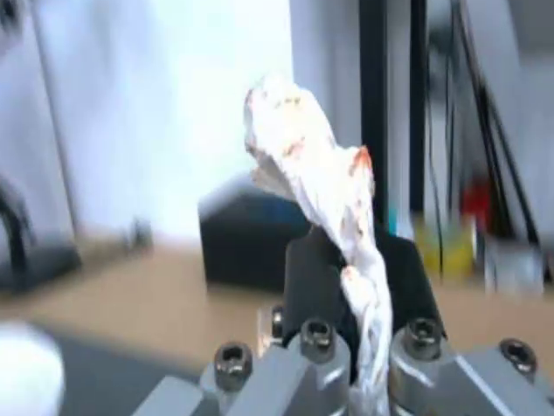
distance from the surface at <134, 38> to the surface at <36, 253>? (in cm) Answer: 33.5 centimeters
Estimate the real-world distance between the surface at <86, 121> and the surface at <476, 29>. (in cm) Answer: 229.0 centimeters
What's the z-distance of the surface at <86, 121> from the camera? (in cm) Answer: 86.6 centimeters
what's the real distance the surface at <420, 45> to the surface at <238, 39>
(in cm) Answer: 68.6 centimeters
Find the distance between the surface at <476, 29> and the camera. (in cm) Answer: 242.6 centimeters
